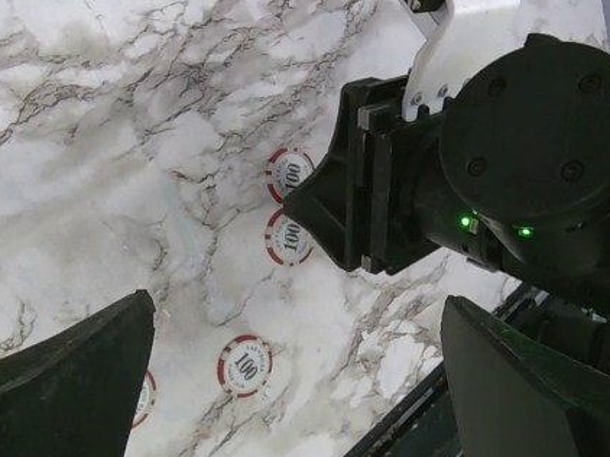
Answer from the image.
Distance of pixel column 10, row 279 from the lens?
approximately 28.4 centimeters
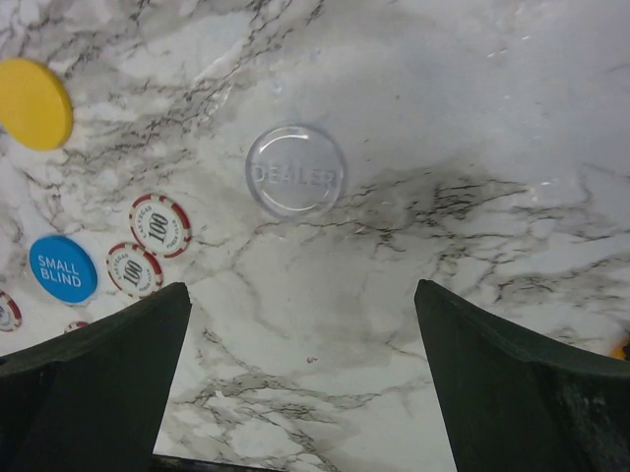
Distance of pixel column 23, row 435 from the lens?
approximately 6.4 centimeters
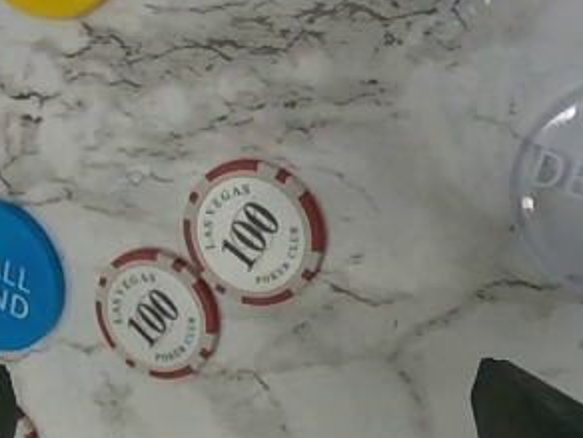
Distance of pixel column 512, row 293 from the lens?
approximately 19.3 centimeters
